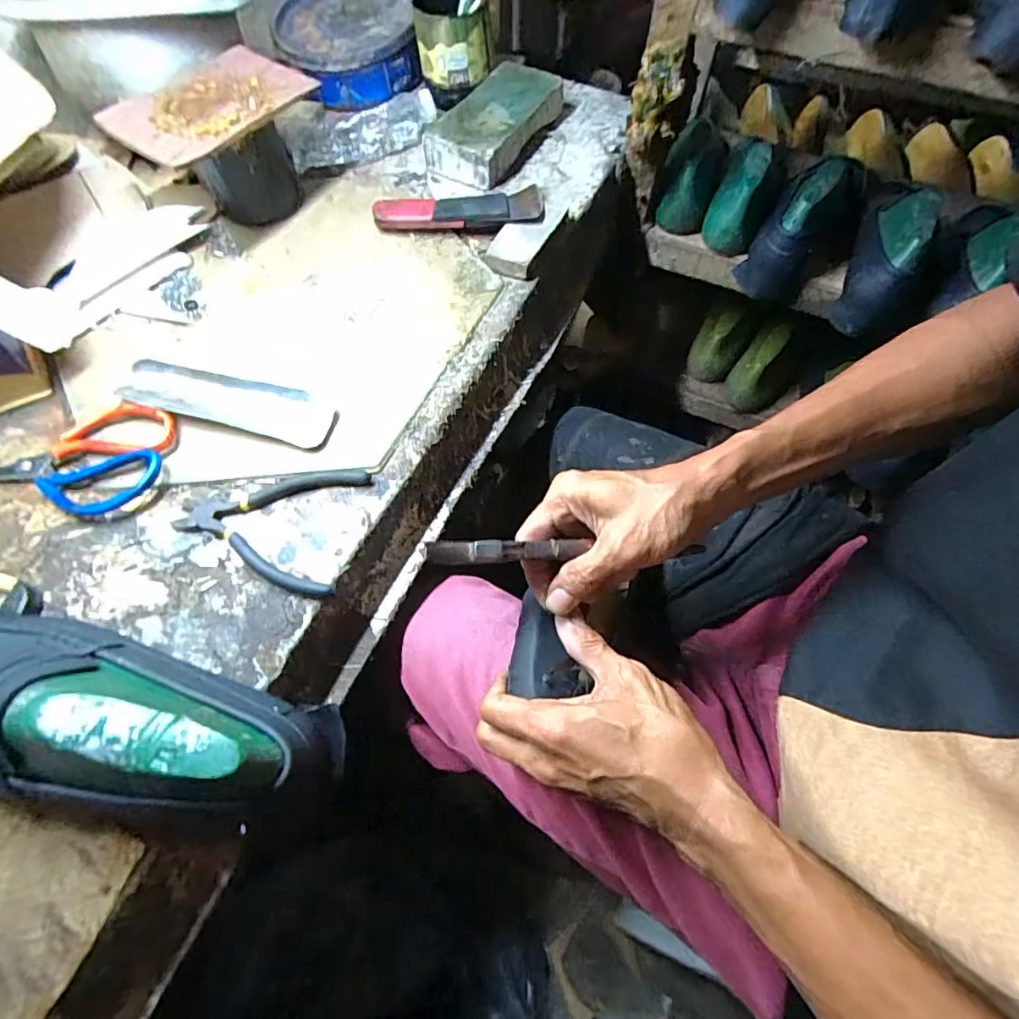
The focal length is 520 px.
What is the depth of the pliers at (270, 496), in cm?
40.8
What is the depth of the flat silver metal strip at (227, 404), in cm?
45.4
